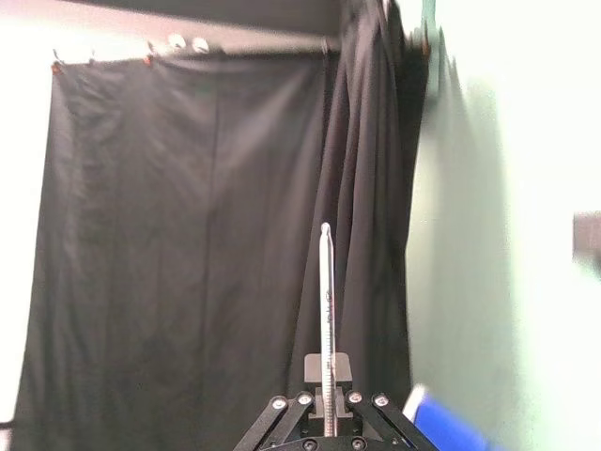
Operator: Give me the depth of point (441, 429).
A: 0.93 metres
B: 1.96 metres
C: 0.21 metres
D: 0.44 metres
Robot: D
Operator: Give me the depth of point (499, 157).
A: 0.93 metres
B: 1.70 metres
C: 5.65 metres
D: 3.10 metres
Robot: A
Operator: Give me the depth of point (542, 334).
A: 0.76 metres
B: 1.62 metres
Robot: A
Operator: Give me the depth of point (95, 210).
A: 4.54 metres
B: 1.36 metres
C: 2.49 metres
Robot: B
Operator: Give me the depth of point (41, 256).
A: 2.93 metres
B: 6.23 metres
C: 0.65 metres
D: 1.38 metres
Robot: D
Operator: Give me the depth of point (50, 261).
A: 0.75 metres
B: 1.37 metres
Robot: B
